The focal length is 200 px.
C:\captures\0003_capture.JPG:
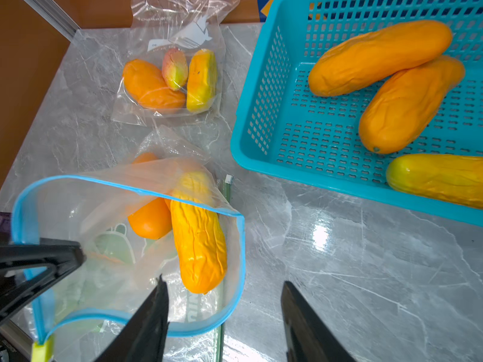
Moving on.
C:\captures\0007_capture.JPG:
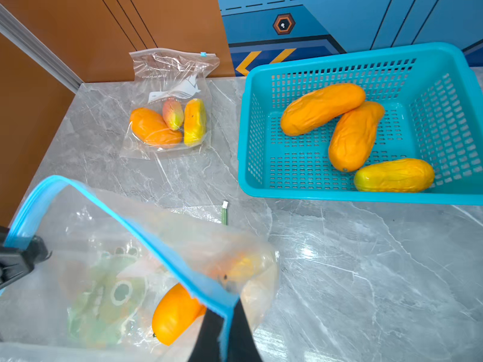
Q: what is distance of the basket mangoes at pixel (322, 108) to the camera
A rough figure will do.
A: 16 in.
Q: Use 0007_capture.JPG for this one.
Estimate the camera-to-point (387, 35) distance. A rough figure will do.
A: 17 in.
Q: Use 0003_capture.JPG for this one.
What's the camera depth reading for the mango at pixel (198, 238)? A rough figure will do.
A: 8 in.
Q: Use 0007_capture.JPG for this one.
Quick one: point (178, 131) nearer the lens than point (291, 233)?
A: Nope.
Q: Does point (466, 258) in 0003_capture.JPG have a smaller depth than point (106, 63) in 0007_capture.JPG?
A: Yep.
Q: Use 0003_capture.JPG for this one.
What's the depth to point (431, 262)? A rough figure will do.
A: 11 in.
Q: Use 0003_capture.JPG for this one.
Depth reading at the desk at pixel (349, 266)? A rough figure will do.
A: 12 in.
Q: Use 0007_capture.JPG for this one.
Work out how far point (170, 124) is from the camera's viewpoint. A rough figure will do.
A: 18 in.
